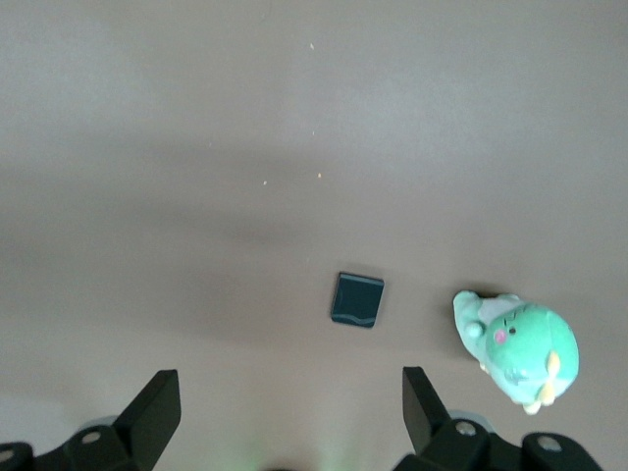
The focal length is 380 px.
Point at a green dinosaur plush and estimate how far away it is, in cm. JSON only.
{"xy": [520, 340], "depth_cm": 44.9}
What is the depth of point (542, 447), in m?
0.093
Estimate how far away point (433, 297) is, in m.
0.612
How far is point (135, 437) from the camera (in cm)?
11.5
